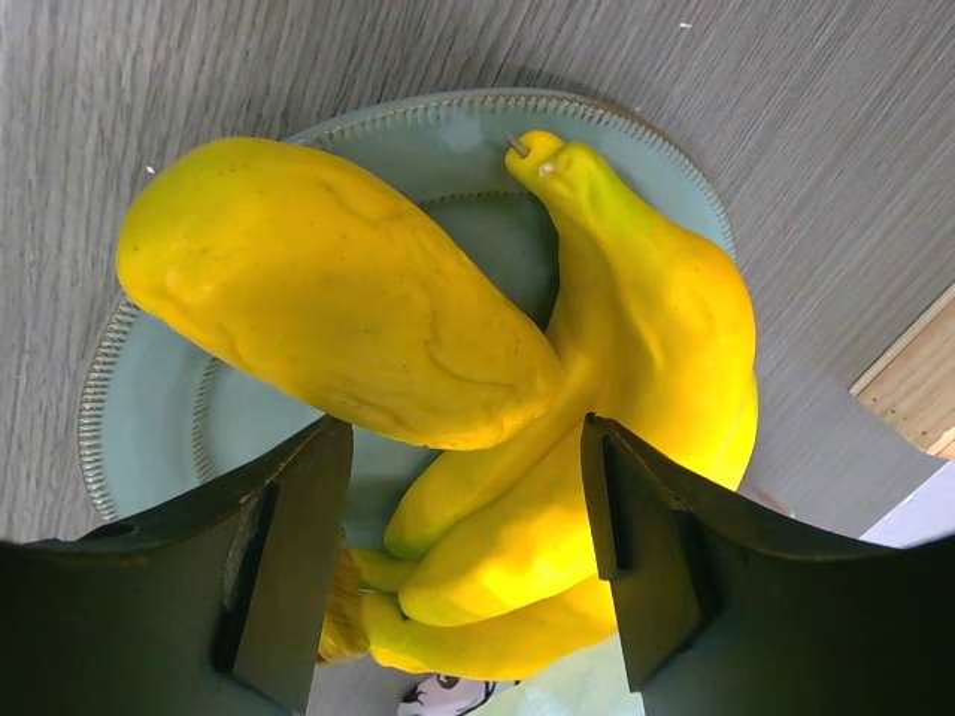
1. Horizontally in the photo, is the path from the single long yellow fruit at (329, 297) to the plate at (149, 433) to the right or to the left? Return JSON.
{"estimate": "left"}
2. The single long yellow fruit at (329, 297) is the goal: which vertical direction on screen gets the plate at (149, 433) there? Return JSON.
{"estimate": "up"}
